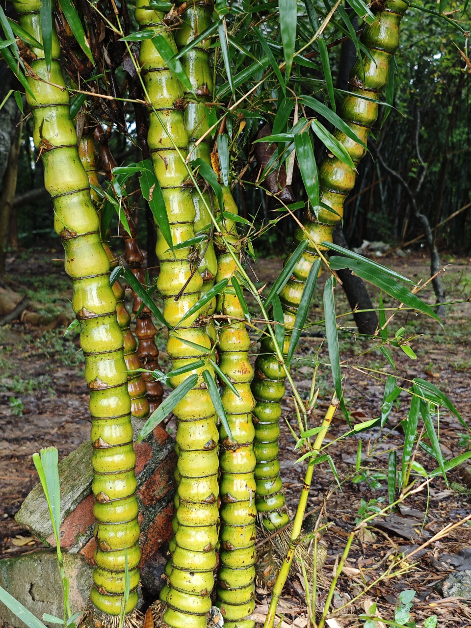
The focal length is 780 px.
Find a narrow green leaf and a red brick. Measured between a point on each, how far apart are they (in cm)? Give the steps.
Narrow green leaf: at (334, 343), depth: about 85.2 cm
Red brick: at (156, 533), depth: about 105.4 cm
Difference across the image: about 34.1 cm
Depth difference = 105.4 - 85.2 = 20.2 cm
Distance = sqrt(difference across the image^2 + depth difference^2) = sqrt(34.1^2 + 20.2^2) = 39.6 cm
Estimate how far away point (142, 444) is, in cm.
104.7
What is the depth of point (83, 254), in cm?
90.3
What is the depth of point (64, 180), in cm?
88.6
